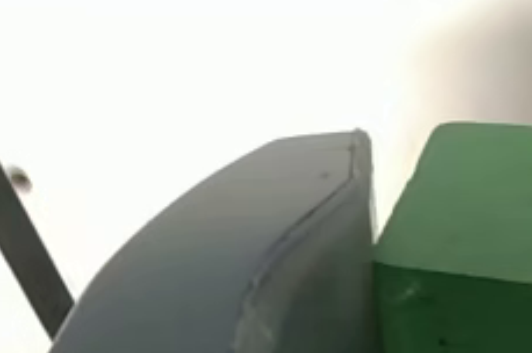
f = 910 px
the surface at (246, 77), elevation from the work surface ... 0.0 cm
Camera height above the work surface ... 25.9 cm
